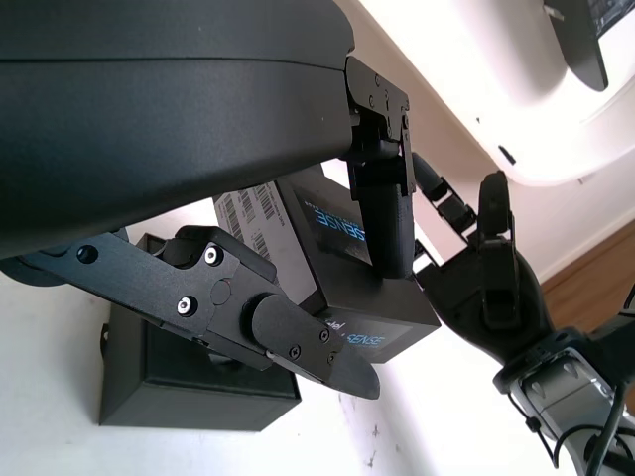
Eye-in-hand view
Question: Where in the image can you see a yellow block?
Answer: I don't see a yellow block.

Question: Could you estimate how far the point at (267, 419) is from the camera, in cm?
Answer: It's roughly 18.9 centimeters from the lens.

Question: Now find how far the point at (428, 386) is from the point at (52, 344). In cm, please.
Answer: It comes to 30.0 centimeters.

Question: How far is the box near (189, 377) from the point at (78, 318), in cm?
Answer: Roughly 5.9 centimeters.

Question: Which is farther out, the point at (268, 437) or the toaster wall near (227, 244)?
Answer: I can't find the toaster wall in this picture.

